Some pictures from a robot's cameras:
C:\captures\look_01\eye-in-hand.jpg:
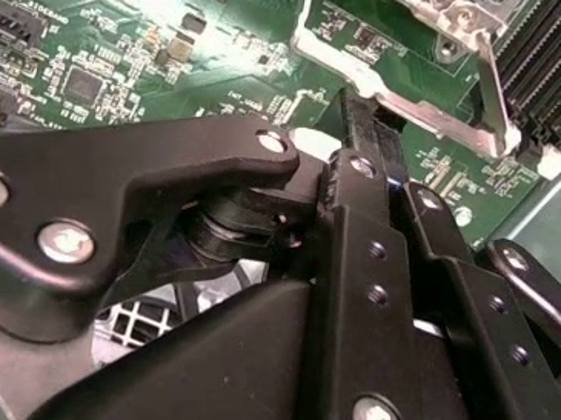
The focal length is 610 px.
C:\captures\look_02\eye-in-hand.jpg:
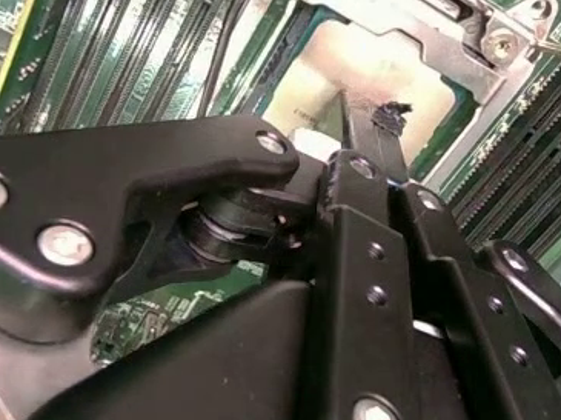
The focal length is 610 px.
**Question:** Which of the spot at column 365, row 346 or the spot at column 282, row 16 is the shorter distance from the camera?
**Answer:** spot at column 365, row 346

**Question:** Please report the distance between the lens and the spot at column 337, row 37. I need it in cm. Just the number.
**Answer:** 14.9

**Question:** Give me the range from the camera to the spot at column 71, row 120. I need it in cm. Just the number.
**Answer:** 16.9

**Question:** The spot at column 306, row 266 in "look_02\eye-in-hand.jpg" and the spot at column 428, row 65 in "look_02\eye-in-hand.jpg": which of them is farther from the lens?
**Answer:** spot at column 428, row 65 in "look_02\eye-in-hand.jpg"

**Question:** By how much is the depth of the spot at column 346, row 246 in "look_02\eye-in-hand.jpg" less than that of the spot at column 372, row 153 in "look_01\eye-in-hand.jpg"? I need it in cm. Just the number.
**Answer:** 4.9

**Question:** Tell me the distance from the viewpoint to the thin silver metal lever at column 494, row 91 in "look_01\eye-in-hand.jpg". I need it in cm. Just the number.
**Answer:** 18.5

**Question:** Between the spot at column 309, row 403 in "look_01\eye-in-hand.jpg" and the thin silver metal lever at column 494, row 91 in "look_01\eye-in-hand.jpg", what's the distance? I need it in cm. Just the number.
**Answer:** 14.6

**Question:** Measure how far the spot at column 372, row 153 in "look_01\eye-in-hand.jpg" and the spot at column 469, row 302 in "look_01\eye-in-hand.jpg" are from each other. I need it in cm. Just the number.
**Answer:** 5.5

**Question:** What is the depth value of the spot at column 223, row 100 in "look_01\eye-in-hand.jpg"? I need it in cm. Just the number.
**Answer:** 21.0

